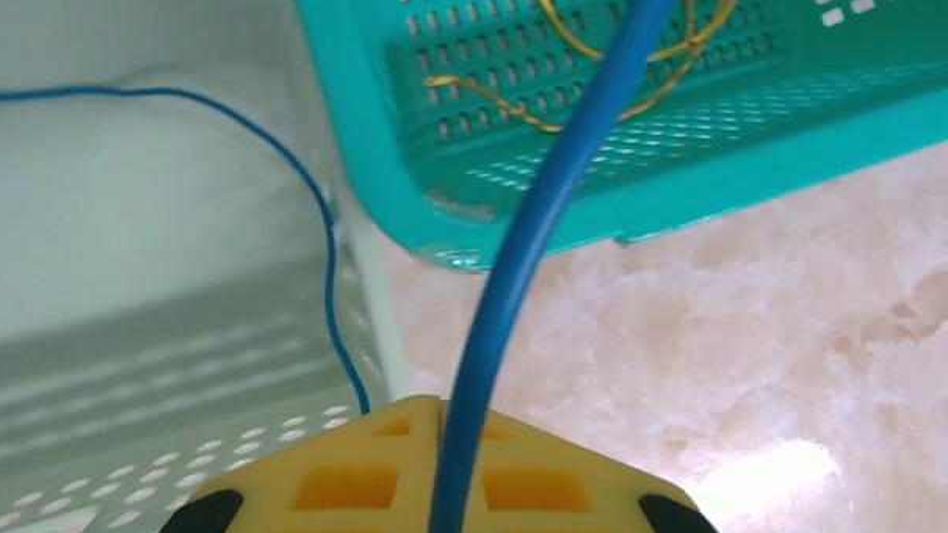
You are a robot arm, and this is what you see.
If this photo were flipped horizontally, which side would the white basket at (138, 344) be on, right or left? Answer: right
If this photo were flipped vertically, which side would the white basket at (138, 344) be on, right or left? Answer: left
